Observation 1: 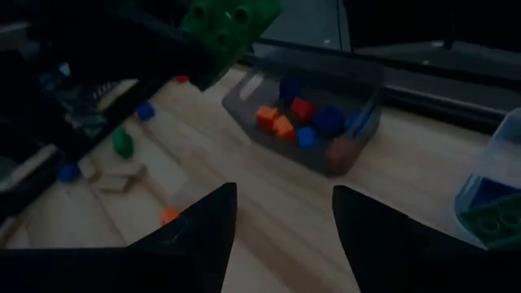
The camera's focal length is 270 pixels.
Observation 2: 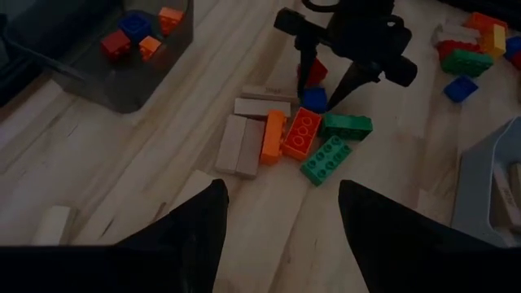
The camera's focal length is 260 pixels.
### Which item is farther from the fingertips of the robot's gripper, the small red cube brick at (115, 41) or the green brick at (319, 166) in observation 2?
The small red cube brick.

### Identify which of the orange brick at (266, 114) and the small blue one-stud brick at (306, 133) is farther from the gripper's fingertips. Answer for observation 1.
The orange brick.

